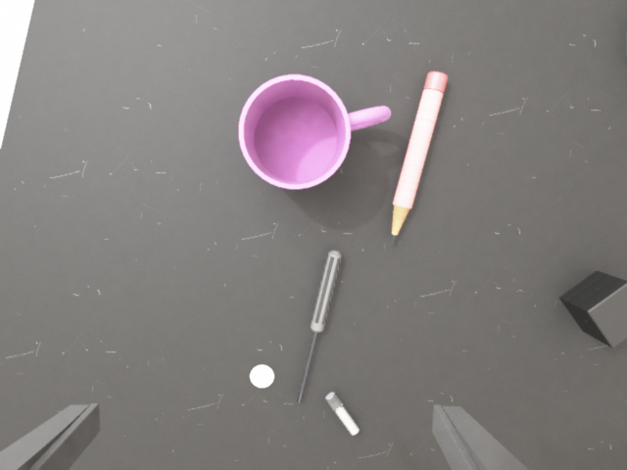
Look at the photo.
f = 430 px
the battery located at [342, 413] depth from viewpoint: 0.402 meters
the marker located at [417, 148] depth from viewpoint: 0.362 meters
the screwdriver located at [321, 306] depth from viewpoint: 0.384 meters
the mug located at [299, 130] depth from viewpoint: 0.369 meters
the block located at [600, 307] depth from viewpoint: 0.362 meters
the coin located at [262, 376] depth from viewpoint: 0.403 meters
